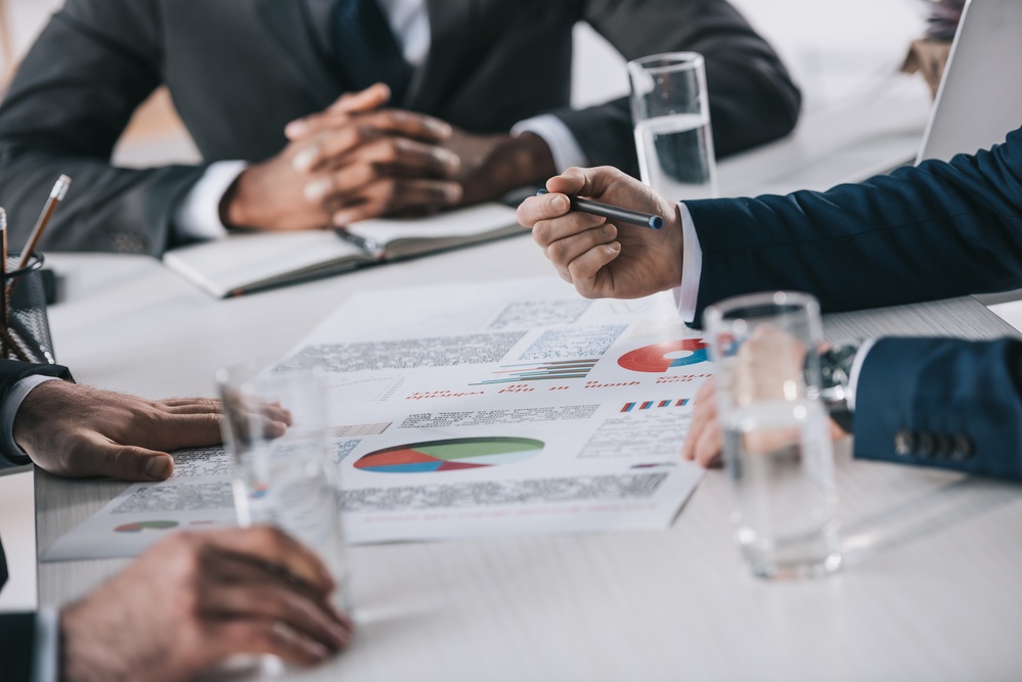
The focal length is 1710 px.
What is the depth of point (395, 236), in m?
1.445
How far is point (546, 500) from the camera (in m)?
0.929
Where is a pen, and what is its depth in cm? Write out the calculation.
Location: (613, 212)
Opposite edges: (536, 192), (663, 224)
Apparent size = √((663 - 536)² + (224 - 192)²) = 131 px
Real size ≈ 8.4 cm
Distance = focal length · real size / apparent size = 1710 · 8.4 / 131 = 109.6 cm
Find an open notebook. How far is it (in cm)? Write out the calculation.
Location: (332, 249)
Opposite edges: (170, 268), (517, 222)
Apparent size = √((517 - 170)² + (268 - 222)²) = 350 px
Real size ≈ 30.1 cm
Distance = focal length · real size / apparent size = 1710 · 30.1 / 350 = 147.1 cm
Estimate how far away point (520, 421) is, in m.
1.026
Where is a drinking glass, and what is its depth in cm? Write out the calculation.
Location: (775, 433)
Opposite edges: (757, 293), (794, 576)
Apparent size = √((794 - 757)² + (576 - 293)²) = 285 px
Real size ≈ 14.0 cm
Distance = focal length · real size / apparent size = 1710 · 14.0 / 285 = 84.0 cm
